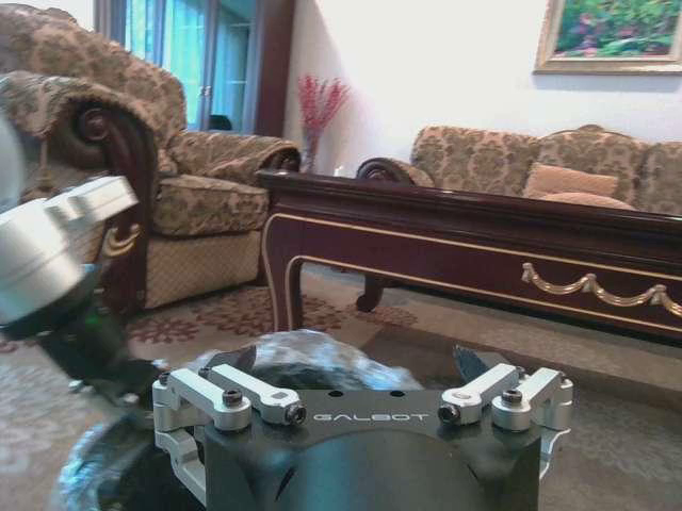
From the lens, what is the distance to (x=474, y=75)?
9.205 feet

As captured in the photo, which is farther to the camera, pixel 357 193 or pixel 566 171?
pixel 566 171

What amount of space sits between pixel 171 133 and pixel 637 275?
6.219ft

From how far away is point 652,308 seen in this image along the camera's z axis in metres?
0.755

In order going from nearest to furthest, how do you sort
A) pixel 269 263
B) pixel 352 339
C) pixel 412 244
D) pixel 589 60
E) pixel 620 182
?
1. pixel 412 244
2. pixel 269 263
3. pixel 352 339
4. pixel 620 182
5. pixel 589 60

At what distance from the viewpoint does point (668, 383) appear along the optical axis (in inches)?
52.48

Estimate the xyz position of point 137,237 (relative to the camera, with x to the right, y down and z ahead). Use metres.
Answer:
(-0.569, -0.059, 1.199)

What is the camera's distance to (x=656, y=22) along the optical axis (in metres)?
2.384

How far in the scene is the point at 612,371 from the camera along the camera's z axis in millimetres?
1384

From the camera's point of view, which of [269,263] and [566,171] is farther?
[566,171]

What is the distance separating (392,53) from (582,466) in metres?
2.892

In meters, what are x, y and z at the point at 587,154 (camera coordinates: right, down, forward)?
(1.433, -0.588, 2.349)

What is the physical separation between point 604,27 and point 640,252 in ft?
8.087

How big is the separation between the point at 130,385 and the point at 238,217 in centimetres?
127.9

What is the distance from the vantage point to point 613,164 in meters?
2.300

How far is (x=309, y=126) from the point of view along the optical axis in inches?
123.53

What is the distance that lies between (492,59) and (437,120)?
1.692 ft

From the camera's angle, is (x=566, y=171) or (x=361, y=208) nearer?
(x=361, y=208)

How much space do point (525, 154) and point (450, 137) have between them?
1.517 feet

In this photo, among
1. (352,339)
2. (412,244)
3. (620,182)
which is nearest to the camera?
(412,244)

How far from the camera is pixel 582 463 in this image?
2.768 ft

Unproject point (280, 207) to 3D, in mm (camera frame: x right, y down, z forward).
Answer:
(-134, -125, 1024)

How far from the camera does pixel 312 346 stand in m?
0.397
